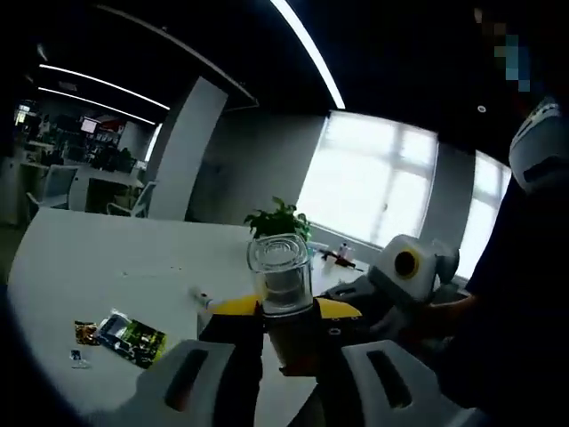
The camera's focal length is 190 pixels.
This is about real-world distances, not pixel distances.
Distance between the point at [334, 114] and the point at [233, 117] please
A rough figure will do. It comes to 7 feet.
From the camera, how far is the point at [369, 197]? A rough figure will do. Roughly 8 feet.
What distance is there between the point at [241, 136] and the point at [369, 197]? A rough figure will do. Somewhere around 8 feet.
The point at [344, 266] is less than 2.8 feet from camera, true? no
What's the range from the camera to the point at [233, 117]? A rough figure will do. It's roughly 12 feet from the lens.
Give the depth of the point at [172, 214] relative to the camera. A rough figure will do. Its depth is about 9 feet.
